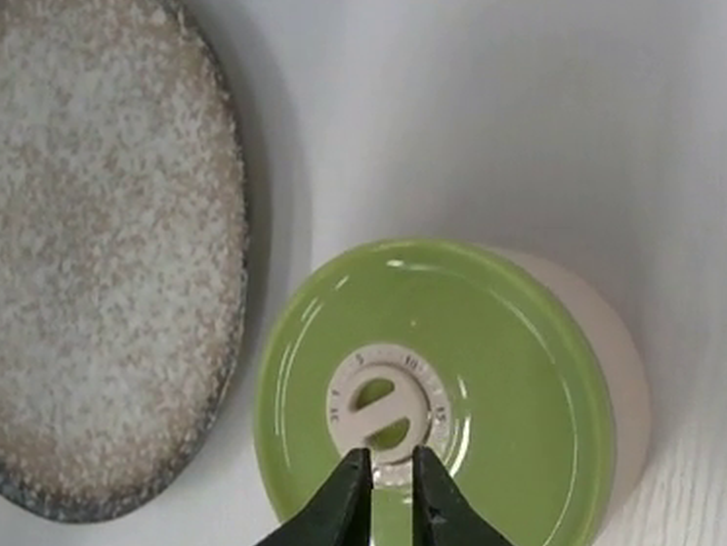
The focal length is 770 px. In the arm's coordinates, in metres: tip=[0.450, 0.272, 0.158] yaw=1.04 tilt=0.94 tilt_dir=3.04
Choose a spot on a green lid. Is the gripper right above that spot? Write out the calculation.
Green lid: pixel (409, 343)
Spot straight below the gripper: (510, 420)
Error right in the image ≈ -0.031 m
Error up in the image ≈ 0.020 m
Image right, in the arm's axes = (cos(yaw), sin(yaw)) = (cos(1.04), sin(1.04)) = (0.506, 0.862)
Image up, in the arm's axes = (-sin(yaw), cos(yaw)) = (-0.862, 0.506)
Move = error right × image right + error up × image up = -0.031 × (0.506, 0.862) + 0.020 × (-0.862, 0.506) = (-0.033, -0.017) m
Target = tip + move = (0.450, 0.272) + (-0.033, -0.017) = (0.417, 0.255) m
Distance to move = √((-0.033)² + (-0.017)²) = 0.037 m
Lined up (within 0.02 m)? 0.037 ≥ 0.02, so no
